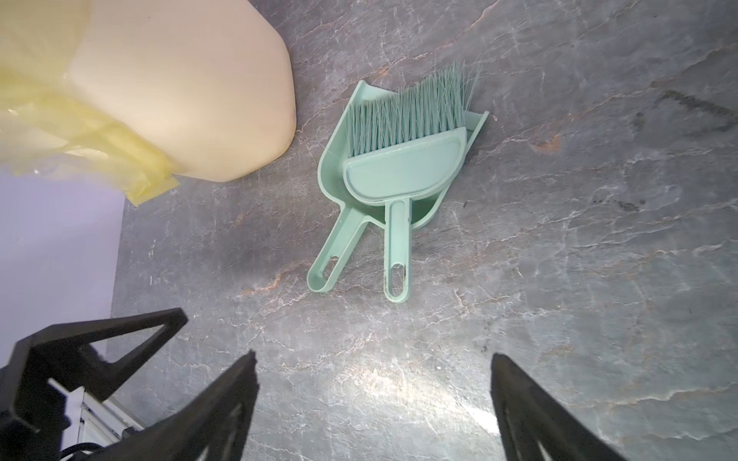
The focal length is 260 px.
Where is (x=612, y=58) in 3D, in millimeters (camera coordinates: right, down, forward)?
(179, -115, 194)

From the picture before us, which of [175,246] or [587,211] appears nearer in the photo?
[587,211]

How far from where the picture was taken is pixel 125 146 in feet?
0.778

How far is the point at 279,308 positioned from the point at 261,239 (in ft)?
0.299

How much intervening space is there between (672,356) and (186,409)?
26.1cm

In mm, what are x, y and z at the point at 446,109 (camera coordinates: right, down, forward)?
(65, -94, 231)

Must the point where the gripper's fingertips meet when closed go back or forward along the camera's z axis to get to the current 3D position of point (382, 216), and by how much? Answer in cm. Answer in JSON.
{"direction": "forward", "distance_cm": 15.8}

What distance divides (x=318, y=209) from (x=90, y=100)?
20.2cm

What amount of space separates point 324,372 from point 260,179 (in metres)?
0.251

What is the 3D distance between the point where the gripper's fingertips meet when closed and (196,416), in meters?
0.053

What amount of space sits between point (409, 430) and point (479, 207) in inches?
7.89

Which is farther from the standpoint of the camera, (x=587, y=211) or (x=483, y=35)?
(x=483, y=35)

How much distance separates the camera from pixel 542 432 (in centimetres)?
6.1

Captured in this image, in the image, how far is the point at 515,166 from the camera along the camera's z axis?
0.218 m

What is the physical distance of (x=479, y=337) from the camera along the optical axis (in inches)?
8.56

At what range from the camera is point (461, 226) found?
23.4 cm

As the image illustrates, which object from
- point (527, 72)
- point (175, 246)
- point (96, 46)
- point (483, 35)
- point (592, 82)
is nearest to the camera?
point (96, 46)

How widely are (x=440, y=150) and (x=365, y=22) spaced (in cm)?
19.6

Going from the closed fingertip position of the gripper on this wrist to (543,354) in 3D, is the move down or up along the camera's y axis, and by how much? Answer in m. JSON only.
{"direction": "down", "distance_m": 0.043}

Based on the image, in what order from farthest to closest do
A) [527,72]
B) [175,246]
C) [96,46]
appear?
[175,246]
[527,72]
[96,46]

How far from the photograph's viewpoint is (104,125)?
0.212 meters

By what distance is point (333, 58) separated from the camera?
0.325 m

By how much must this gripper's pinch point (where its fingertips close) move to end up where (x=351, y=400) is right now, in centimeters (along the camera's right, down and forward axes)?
(-2.2, 12.2, 17.4)

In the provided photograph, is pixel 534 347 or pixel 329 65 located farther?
pixel 329 65

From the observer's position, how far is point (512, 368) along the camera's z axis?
3.20 inches

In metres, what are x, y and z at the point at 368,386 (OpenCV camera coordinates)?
(-0.005, 0.155, 0.260)

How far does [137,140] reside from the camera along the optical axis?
241mm
